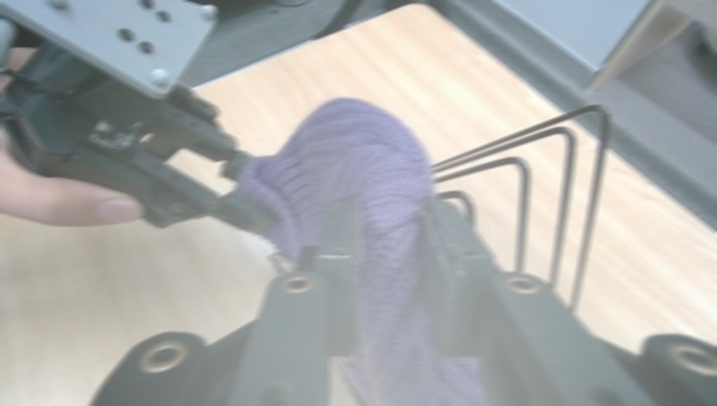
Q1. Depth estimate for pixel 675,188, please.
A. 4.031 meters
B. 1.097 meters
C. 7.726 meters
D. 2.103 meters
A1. B.

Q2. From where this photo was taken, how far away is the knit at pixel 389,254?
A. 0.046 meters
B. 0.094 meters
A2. B.

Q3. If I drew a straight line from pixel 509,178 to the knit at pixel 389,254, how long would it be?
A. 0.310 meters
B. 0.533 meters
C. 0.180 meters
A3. A.

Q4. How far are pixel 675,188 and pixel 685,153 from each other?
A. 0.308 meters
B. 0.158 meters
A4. B.

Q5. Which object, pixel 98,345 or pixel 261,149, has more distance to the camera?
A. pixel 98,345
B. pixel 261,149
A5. B.

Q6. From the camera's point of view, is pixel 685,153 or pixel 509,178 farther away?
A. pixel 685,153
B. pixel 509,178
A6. A.

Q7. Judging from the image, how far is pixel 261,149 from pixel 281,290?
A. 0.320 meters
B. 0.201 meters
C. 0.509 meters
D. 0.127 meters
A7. A.

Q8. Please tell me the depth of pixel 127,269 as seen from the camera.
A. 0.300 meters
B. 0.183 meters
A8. A.

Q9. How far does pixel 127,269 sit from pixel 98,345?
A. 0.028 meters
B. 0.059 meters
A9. B.

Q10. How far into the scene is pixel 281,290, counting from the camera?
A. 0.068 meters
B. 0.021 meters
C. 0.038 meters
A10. A.

